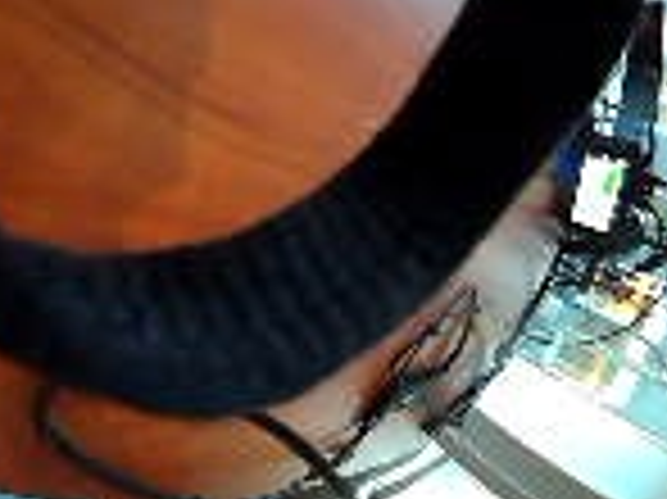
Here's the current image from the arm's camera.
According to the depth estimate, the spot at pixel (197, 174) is 11.8cm from the camera.
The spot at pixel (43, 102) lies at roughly 7.1cm from the camera.
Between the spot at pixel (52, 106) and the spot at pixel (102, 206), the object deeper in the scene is the spot at pixel (102, 206).
